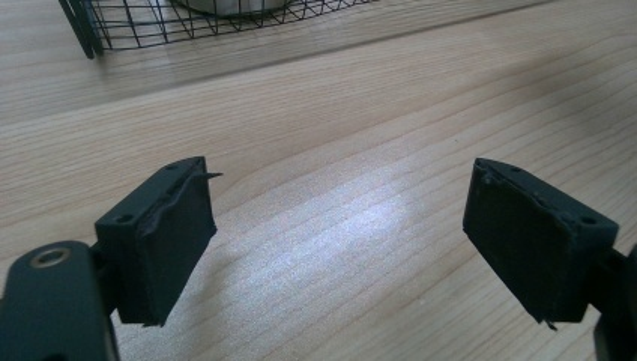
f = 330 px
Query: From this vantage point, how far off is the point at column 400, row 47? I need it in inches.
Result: 8.1 in
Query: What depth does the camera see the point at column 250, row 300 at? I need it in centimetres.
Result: 11.3 cm
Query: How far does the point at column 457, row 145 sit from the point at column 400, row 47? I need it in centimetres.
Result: 7.9 cm
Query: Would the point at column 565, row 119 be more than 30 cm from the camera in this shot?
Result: Nope
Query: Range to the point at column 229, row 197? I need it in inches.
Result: 5.2 in
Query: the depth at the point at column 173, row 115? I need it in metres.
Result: 0.151 m
